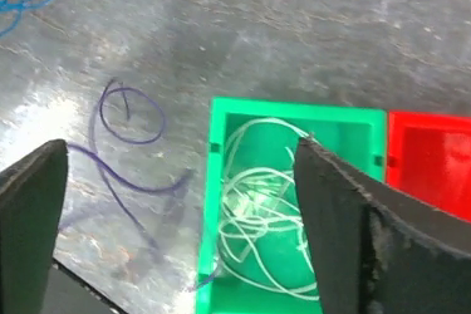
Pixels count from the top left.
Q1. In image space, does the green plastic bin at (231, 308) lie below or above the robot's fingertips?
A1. below

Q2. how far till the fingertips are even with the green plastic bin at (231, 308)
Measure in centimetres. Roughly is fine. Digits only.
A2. 3

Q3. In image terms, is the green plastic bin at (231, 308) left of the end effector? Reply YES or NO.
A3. NO

